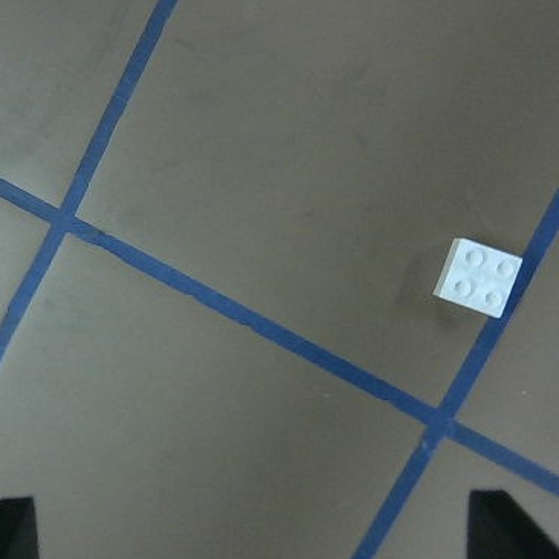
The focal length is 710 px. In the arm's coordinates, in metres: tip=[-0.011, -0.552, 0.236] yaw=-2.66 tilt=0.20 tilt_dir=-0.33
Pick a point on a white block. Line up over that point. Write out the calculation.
White block: at (478, 274)
Spot straight below the gripper: (278, 373)
Offset right in the picture ≈ 0.102 m
Offset up in the picture ≈ 0.053 m
Picture right, in the arm's axes = (cos(yaw), sin(yaw)) = (cos(-2.66), sin(-2.66)) = (-0.886, -0.463)
Picture up, in the arm's axes = (-sin(yaw), cos(yaw)) = (0.463, -0.886)
Move = offset right × picture right + offset up × picture up = 0.102 × (-0.886, -0.463) + 0.053 × (0.463, -0.886) = (-0.066, -0.094) m
Goal = tip + move = (-0.011, -0.552) + (-0.066, -0.094) = (-0.077, -0.646) m
Length of the move = √((-0.066)² + (-0.094)²) = 0.115 m
Lined up before the move (within 0.02 m)? 0.115 ≥ 0.02, so no
